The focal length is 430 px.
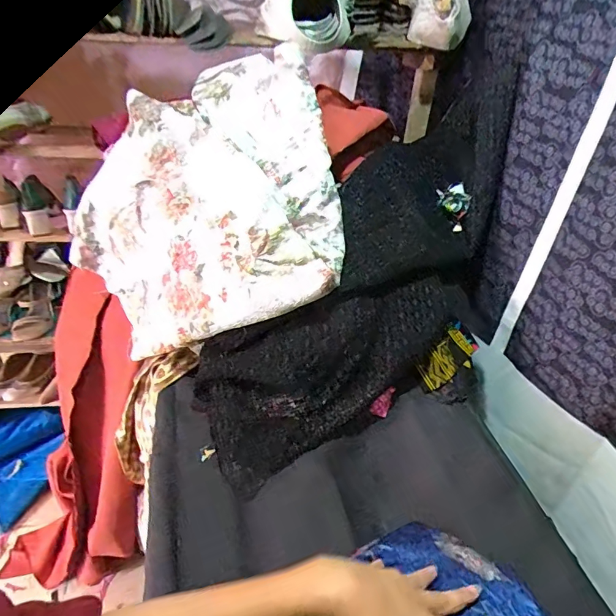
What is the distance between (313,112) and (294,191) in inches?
6.35

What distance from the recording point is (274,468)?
550mm

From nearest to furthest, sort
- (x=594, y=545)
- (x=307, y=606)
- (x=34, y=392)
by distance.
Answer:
1. (x=307, y=606)
2. (x=594, y=545)
3. (x=34, y=392)

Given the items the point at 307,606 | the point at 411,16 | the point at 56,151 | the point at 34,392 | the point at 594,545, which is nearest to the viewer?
the point at 307,606

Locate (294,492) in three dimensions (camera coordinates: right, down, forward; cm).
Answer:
(-1.7, 23.2, 53.6)

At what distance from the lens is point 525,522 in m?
0.524

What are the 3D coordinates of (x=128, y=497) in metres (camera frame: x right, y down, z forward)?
(-0.408, 0.431, 0.968)

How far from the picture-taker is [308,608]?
310 mm

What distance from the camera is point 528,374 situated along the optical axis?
756 mm

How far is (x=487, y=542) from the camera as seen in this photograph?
1.725ft

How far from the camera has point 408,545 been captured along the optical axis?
0.452 m

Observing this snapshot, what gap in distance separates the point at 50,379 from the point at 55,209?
559 millimetres

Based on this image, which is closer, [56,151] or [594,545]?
[594,545]

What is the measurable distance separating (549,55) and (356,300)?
47.2 centimetres

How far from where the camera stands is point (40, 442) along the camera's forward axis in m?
1.409

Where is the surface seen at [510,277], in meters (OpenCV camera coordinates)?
(0.379, -0.057, 0.796)

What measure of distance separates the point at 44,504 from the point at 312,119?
1.344 meters

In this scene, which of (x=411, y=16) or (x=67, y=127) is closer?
(x=411, y=16)

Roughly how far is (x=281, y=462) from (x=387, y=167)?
514 millimetres

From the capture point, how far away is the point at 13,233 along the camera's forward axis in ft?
3.371

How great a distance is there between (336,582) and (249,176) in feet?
1.709

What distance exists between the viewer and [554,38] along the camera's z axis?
0.633m

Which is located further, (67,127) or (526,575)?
(67,127)
